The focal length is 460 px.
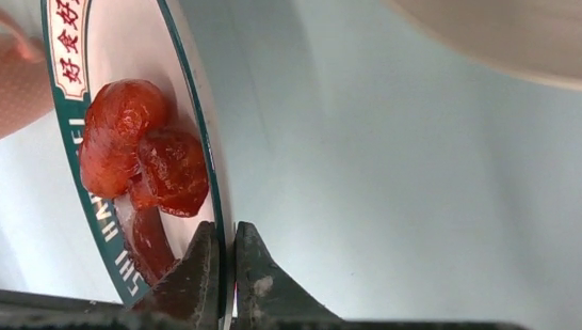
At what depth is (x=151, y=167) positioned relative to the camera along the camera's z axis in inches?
6.15

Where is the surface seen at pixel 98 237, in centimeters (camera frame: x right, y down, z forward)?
(-10.7, 4.0, 24.3)

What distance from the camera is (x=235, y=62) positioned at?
215mm

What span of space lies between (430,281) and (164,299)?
143 millimetres

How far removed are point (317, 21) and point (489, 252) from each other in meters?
0.11

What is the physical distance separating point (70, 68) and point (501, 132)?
20.8 centimetres

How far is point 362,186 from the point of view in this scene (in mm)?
200

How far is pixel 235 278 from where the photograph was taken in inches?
3.73

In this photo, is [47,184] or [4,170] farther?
[4,170]

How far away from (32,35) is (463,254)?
304 millimetres

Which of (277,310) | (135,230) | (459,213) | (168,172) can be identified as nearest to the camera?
(277,310)

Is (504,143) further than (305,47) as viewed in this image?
No

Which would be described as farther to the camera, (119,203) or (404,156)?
(119,203)

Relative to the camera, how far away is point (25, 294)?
49.1cm

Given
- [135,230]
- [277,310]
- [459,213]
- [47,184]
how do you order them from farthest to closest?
[47,184], [135,230], [459,213], [277,310]

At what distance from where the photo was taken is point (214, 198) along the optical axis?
120 millimetres

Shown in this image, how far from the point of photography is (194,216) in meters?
0.18

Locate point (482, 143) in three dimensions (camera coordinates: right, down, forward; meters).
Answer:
(0.066, -0.007, 0.168)

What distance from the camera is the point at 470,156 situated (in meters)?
0.17

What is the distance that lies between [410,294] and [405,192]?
4.7 cm

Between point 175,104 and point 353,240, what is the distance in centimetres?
10.0

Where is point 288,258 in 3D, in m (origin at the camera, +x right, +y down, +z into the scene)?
(-0.002, 0.049, 0.238)

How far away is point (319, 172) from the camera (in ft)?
0.69
